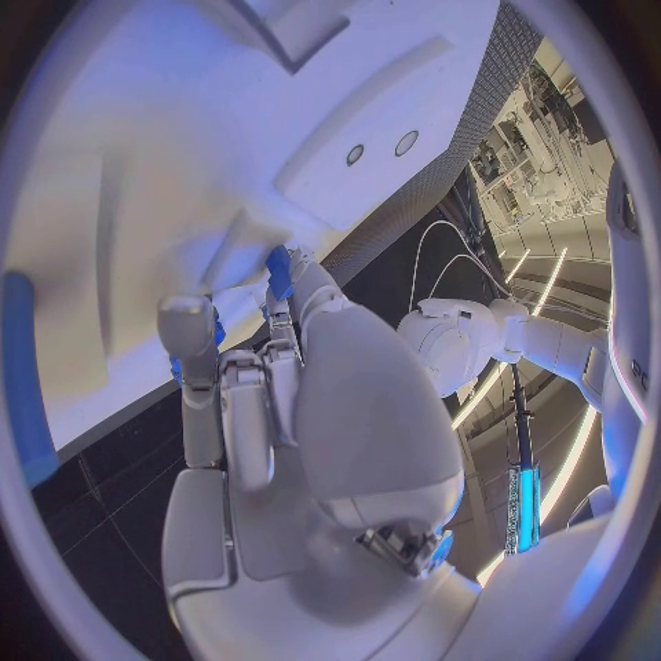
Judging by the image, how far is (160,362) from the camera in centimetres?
13.8

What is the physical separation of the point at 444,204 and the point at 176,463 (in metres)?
1.266

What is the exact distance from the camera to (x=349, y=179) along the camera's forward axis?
0.106 meters

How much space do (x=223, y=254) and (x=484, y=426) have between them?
4.042 metres

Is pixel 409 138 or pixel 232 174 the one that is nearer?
pixel 232 174

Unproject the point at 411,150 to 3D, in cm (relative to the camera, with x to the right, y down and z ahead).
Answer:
(7.0, -11.5, 11.3)

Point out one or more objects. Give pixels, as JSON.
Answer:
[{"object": "board", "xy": [208, 124]}]

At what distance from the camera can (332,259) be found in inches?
11.52

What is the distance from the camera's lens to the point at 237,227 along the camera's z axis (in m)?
0.087

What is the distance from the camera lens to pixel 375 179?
128 mm

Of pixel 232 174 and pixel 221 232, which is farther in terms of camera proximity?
pixel 221 232

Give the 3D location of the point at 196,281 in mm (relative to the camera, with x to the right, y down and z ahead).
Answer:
(-80, -24, 99)

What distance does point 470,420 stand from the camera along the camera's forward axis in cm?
260.8

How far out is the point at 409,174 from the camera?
0.527 ft

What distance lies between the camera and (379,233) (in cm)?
35.0

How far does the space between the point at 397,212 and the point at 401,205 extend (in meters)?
0.020

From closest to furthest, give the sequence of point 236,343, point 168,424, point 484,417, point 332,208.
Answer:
point 332,208 < point 236,343 < point 168,424 < point 484,417
